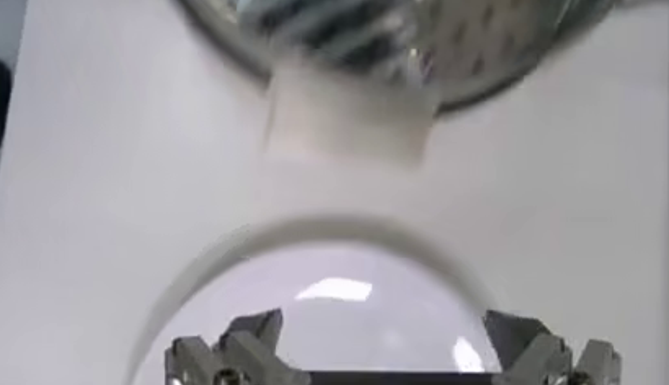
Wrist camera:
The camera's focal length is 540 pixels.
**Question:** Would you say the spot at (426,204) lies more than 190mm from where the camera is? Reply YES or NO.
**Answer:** YES

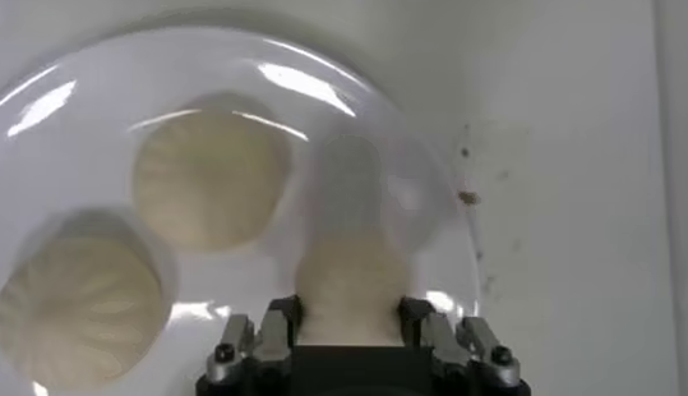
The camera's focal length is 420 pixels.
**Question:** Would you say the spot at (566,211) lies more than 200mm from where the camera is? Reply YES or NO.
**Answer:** YES

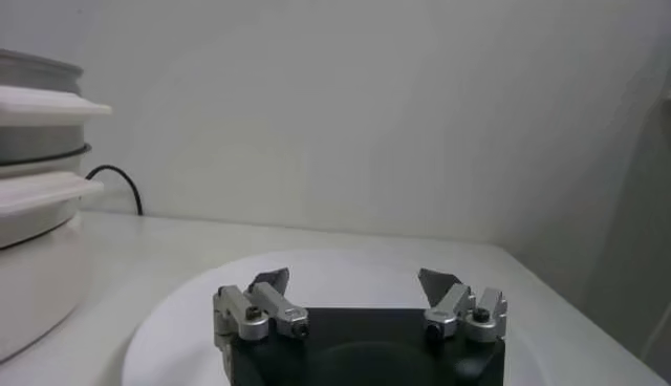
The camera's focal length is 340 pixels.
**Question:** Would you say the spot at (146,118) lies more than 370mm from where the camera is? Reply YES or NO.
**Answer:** YES

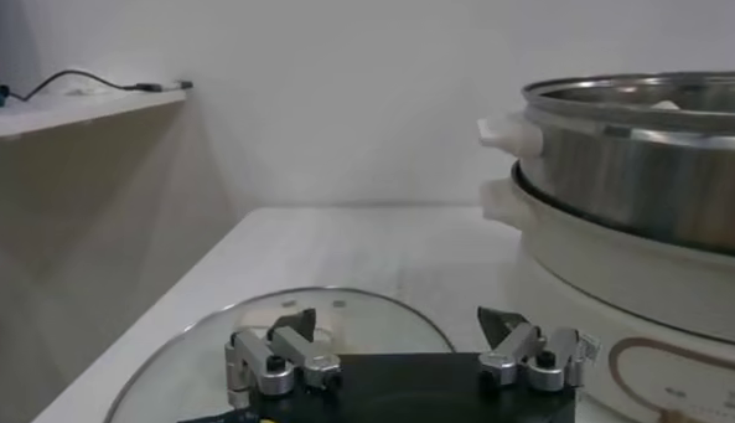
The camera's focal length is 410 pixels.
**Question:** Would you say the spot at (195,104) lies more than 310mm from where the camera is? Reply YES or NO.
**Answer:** YES

